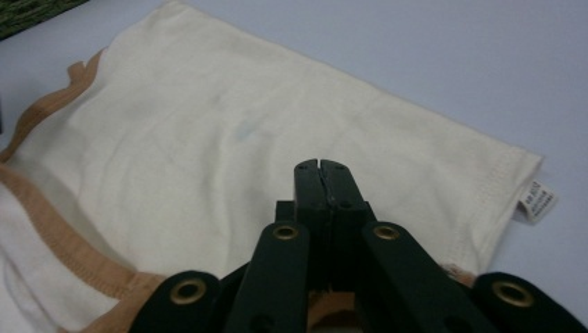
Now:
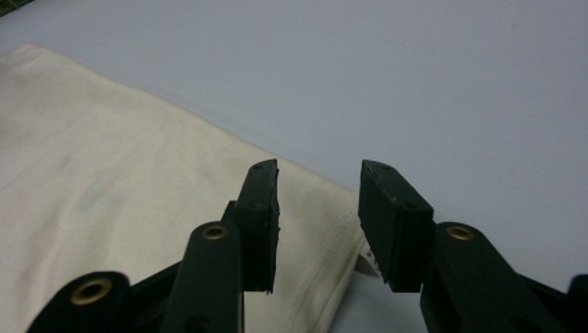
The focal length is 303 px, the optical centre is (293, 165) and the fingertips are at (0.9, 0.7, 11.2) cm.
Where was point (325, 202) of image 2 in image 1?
[481, 151]
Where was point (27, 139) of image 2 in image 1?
[179, 79]
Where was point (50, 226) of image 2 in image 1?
[214, 149]
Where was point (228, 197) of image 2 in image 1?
[379, 142]
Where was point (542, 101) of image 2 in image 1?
out of view
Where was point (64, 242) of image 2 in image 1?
[229, 162]
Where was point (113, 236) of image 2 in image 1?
[271, 163]
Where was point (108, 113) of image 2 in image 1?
[250, 62]
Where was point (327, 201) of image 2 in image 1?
[484, 150]
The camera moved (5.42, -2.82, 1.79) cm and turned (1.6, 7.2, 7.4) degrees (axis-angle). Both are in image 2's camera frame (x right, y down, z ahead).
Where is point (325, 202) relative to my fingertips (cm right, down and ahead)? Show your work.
Same point in image 1: (481, 151)
Lens distortion: small
With the camera's turn undone = (481, 151) rotated by (-1.6, -7.2, -7.4) degrees = (429, 140)
Shift in x = 429 - 325 = 104 px
Pixels from centre = 429 - 293 = 136 px
Depth = (focal length * move right - pixels from centre * move ahead) / shift = (303 * 5.42 - 136 * 1.79) / 104 = (1642.26 - 243.44) / 104 = 1398.82 / 104 = 13.5 cm
Right of the camera = (x - centre x) * depth / focal length = (325 - 293) * 13.5 / 303 = 1.4 cm
Down from the camera = (y - centre y) * depth / focal length = (202 - 165) * 13.5 / 303 = 1.6 cm
Offset = (right, down, depth) - fingertips = (1.4, 1.6, 13.5) - (0.9, 0.7, 11.2) = (0.5, 0.9, 2.3) cm
Between the fingers? no
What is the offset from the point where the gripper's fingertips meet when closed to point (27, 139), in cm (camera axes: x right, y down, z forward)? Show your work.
Same point in image 1: (179, 79)
Lens distortion: small
With the camera's turn undone = (179, 79) rotated by (-1.6, -7.2, -7.4) degrees = (124, 102)
Shift in x = 124 - 27 = 97 px
Pixels from centre = 124 - 293 = -169 px
Depth = (focal length * move right - pixels from centre * move ahead) / shift = (303 * 5.42 - (-169) * 1.79) / 97 = (1642.26 - (-302.51)) / 97 = 1944.77 / 97 = 20.0 cm
Right of the camera ≈ -17.8 cm
Down from the camera ≈ -1.8 cm
Offset = (right, down, depth) - fingertips = (-17.8, -1.8, 20.0) - (0.9, 0.7, 11.2) = (-18.7, -2.5, 8.8) cm
Between the fingers? no
